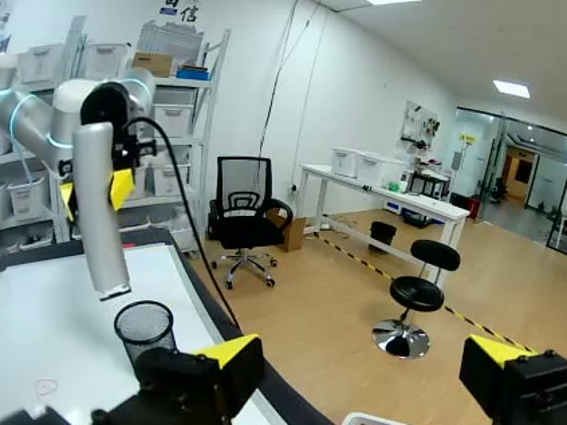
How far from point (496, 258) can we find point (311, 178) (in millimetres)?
2613

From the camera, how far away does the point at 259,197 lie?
86.52 inches

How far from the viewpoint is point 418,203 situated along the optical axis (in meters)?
1.822

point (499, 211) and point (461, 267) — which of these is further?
point (499, 211)

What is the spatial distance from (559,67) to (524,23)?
40.86 inches

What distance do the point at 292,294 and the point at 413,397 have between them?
3.583 ft

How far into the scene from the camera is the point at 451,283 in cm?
219.4

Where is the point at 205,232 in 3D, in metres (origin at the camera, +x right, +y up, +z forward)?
(-0.717, -0.168, 2.511)

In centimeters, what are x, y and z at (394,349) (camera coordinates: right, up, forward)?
(61.4, -79.6, 140.3)

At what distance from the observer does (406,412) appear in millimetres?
972

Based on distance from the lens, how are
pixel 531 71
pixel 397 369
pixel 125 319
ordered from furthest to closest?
pixel 531 71
pixel 397 369
pixel 125 319

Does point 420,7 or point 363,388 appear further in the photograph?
point 420,7

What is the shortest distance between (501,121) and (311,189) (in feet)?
14.333

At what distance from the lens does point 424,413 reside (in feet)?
3.101

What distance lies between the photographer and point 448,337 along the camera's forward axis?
1.480 m

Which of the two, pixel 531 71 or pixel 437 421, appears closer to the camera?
pixel 437 421

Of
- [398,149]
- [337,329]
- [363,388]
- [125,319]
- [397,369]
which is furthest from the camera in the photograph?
[398,149]

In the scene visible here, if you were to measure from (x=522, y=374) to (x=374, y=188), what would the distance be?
2.185 meters

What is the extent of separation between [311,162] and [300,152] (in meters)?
0.210

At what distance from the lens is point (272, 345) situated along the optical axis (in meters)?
1.439

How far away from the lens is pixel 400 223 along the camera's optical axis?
3.724 m

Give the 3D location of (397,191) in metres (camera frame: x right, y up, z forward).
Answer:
(0.882, 0.179, 2.076)

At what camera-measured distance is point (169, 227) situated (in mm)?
2221
